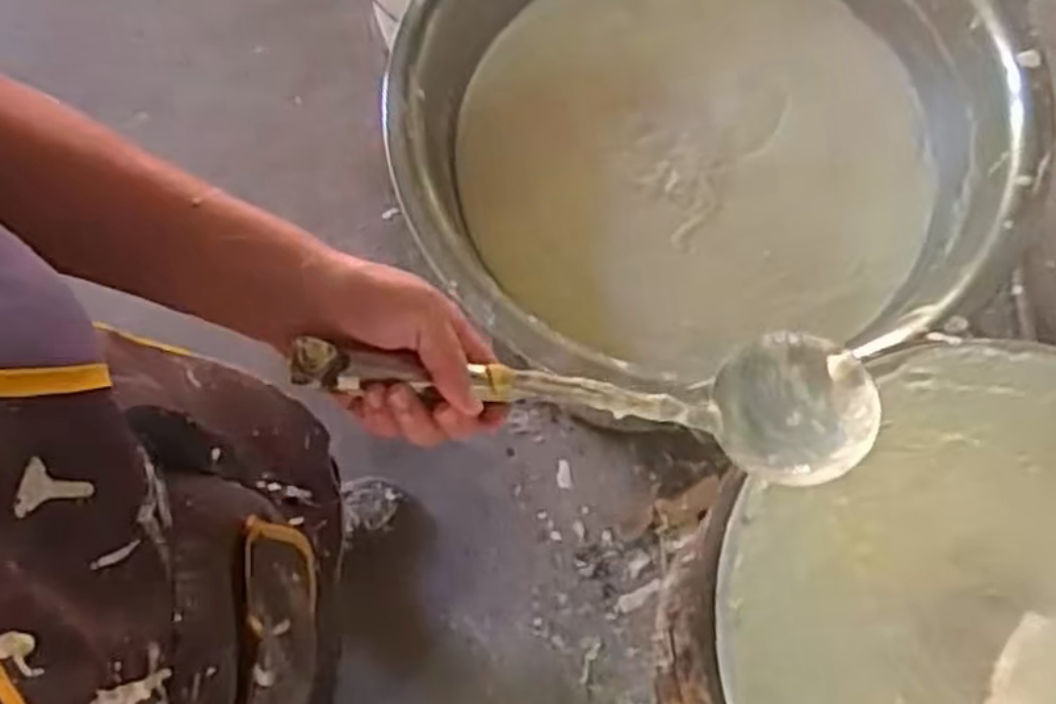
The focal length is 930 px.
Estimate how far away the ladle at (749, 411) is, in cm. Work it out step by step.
Edges: (291, 378), (873, 378)
Real span ≈ 31.0 cm
Apparent span = 873 - 291 = 582 px
Distance = focal length * real span / apparent span = 930 * 31.0 / 582 = 49.5 cm
